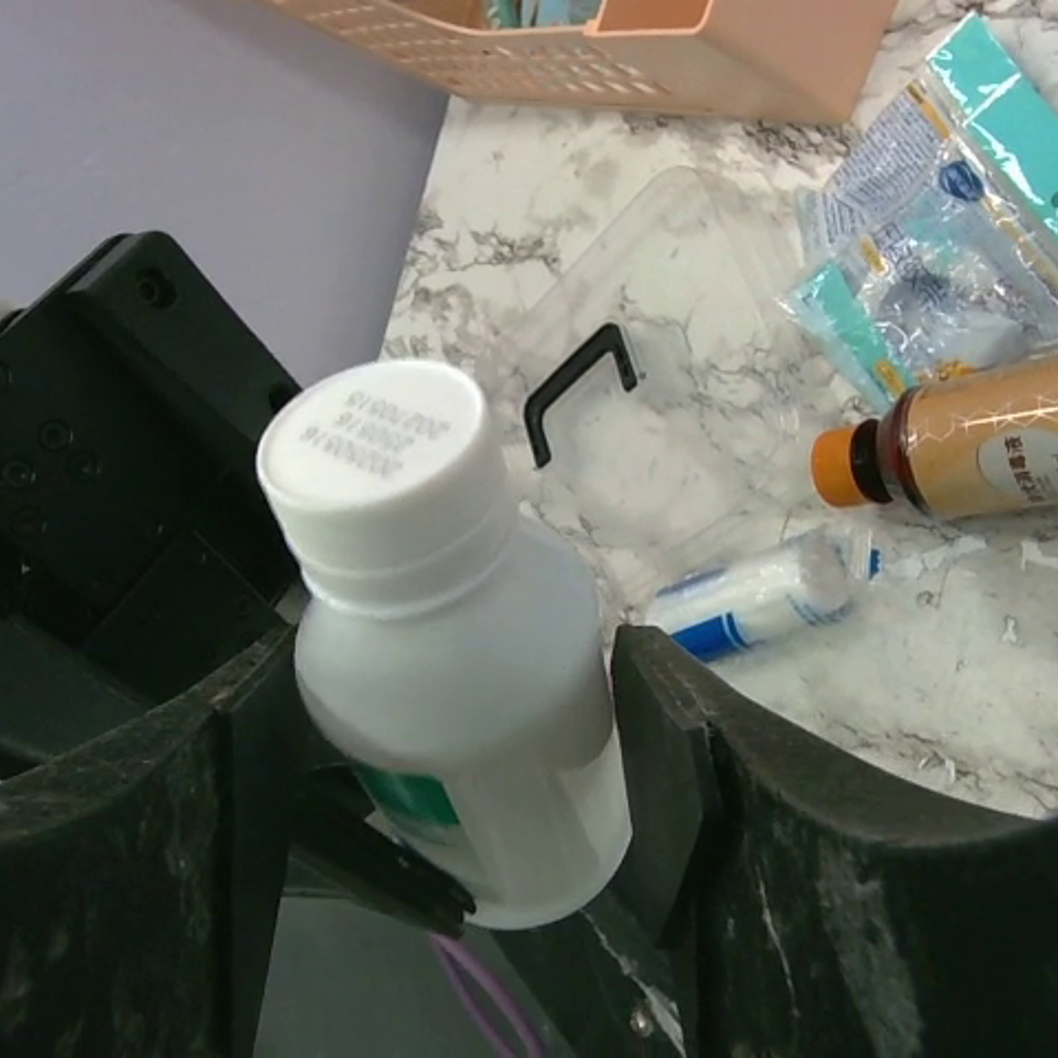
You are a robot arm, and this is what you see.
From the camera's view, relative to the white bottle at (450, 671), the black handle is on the right.
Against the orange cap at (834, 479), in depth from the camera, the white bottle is closer.
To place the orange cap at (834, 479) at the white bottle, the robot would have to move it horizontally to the left in the image.
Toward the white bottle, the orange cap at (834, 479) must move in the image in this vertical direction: down.
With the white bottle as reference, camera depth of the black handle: farther.
